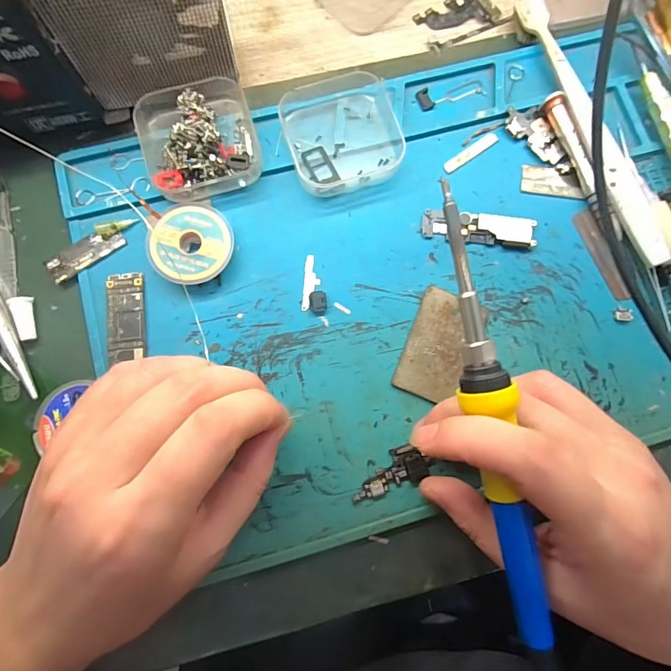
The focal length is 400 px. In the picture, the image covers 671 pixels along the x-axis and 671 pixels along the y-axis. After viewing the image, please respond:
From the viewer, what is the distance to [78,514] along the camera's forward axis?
0.126 metres

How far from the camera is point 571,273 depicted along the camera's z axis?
23.2cm

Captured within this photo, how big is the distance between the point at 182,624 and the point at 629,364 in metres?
0.270

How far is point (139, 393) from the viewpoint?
0.477ft

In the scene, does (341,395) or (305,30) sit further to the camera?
(305,30)

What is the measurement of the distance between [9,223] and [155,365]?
159 millimetres

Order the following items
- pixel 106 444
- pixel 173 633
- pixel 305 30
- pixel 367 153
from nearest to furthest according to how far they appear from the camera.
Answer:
pixel 106 444
pixel 173 633
pixel 367 153
pixel 305 30

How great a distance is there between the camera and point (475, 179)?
0.240 metres

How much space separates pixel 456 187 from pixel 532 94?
0.078 meters

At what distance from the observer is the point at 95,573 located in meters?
0.125

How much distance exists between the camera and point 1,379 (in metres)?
0.212

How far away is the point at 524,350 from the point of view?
224mm

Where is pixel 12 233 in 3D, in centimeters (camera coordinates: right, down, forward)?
(-18.4, -5.8, 22.8)

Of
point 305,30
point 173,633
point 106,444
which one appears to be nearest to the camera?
point 106,444

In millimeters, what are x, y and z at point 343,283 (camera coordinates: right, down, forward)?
(4, -30, 228)

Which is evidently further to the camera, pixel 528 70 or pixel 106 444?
pixel 528 70

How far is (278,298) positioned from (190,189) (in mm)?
78

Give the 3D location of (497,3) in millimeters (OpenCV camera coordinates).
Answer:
(106, -218, 264)

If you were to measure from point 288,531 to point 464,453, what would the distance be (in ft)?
0.357

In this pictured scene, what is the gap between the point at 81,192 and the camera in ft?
0.754

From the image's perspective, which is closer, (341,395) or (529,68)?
(341,395)

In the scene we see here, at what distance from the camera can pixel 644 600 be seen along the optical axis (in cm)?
14.2

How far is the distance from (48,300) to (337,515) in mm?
196
